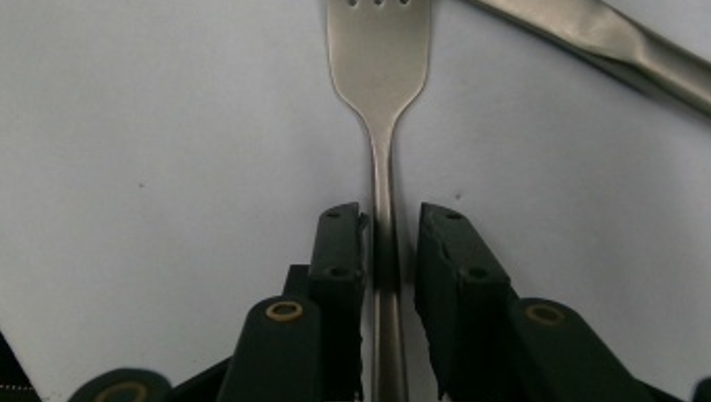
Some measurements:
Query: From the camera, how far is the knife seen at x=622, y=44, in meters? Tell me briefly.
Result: The estimated depth of the knife seen at x=622, y=44 from the camera is 0.104 meters.
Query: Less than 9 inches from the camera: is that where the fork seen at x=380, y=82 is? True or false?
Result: true
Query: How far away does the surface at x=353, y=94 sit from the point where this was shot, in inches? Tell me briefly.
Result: The surface at x=353, y=94 sits 4.1 inches from the camera.
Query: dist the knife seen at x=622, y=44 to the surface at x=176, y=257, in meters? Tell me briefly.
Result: Straight-line distance, the knife seen at x=622, y=44 to the surface at x=176, y=257: 0.116 meters.
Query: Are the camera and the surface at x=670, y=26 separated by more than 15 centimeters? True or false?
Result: false
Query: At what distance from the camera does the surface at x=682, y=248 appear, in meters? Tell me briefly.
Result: From the lens, the surface at x=682, y=248 is about 0.111 meters away.
